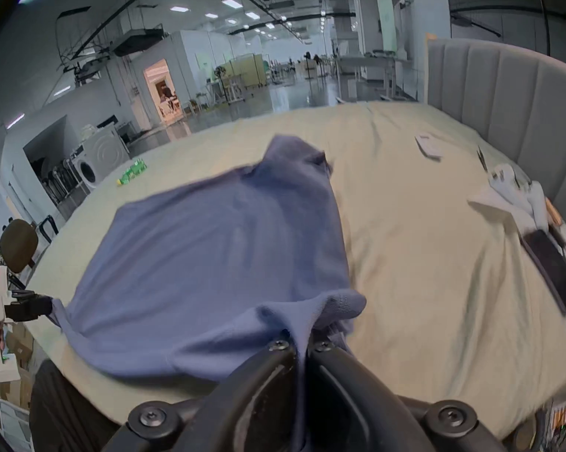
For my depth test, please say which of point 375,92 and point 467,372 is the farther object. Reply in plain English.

The farther one is point 375,92.

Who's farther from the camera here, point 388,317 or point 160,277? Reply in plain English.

Point 160,277 is the farther one.

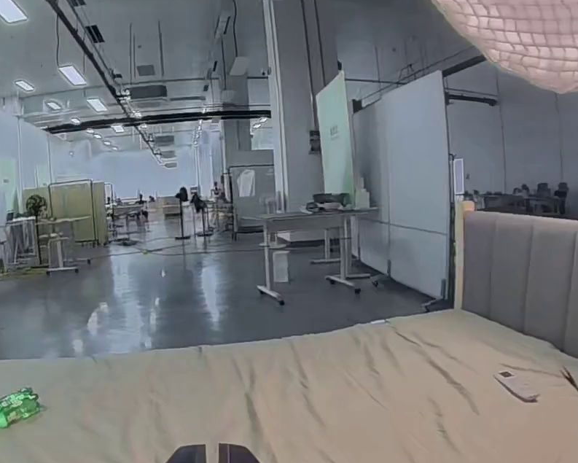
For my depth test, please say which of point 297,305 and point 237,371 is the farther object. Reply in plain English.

The farther one is point 297,305.

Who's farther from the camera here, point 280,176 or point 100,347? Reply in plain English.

Point 280,176 is the farther one.

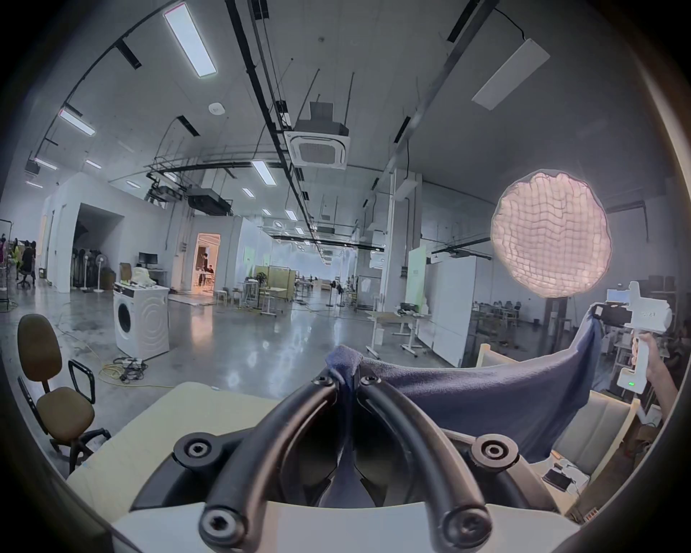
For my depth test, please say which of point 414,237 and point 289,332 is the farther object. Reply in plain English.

The farther one is point 414,237.

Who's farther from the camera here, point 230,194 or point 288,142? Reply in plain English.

Point 230,194 is the farther one.

